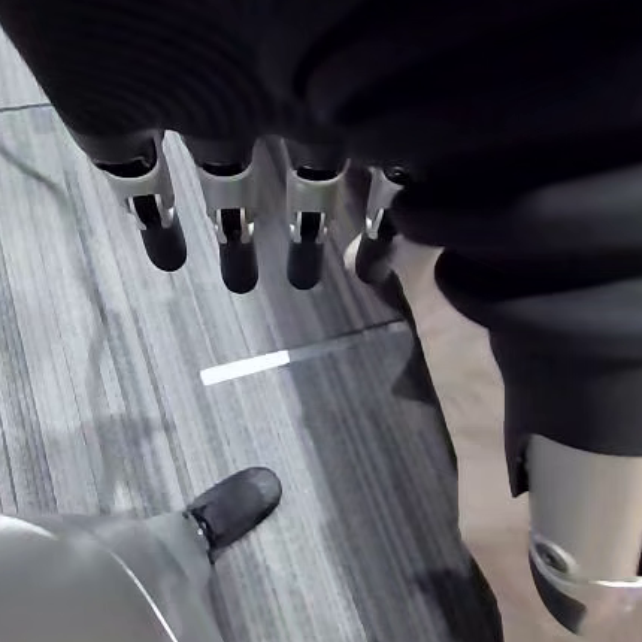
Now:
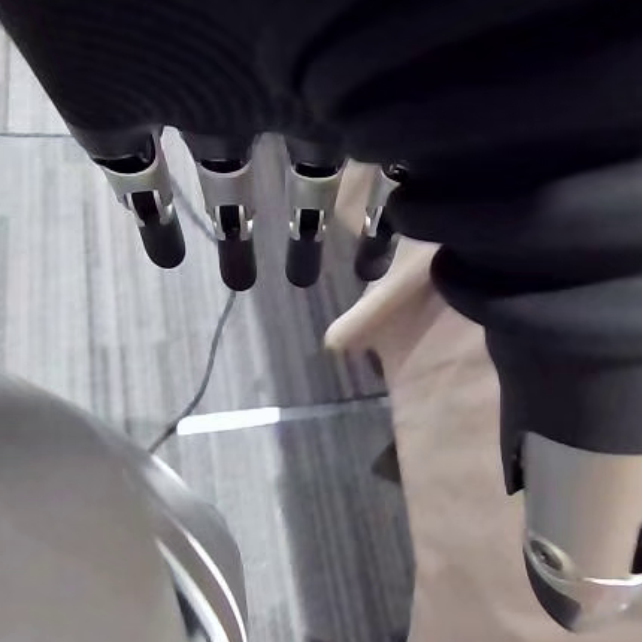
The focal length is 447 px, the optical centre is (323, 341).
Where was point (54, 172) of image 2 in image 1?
[28, 145]
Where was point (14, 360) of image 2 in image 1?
[30, 337]
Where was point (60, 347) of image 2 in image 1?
[72, 317]
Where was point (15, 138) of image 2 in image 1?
out of view
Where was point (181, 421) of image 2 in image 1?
[204, 372]
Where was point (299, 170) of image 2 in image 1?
on the gripper
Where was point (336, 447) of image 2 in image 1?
[355, 376]
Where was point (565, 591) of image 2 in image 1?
on the gripper
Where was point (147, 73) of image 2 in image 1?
on the gripper
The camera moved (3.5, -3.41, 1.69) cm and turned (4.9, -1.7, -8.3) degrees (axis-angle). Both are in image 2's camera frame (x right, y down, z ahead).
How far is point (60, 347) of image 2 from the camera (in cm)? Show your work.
Match in image 1: (72, 317)
Lens distortion: small
Without the rotation = (72, 317) rotated by (-4.9, 1.7, 8.3) degrees = (93, 321)
Parallax in x = 93 − 60 = 33 px
Pixels from centre = 93 − 323 = -230 px
Depth = (focal length × move right − pixels from centre × move ahead) / parallax = (447 × 3.5 − (-230) × 1.69) / 33 = (1564.5 − (-388.7)) / 33 = 1953.2 / 33 = 59.2 cm
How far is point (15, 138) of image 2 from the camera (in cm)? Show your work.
Match in image 1: out of view, so can't triangulate
Depth by eye ≈ 70.6 cm
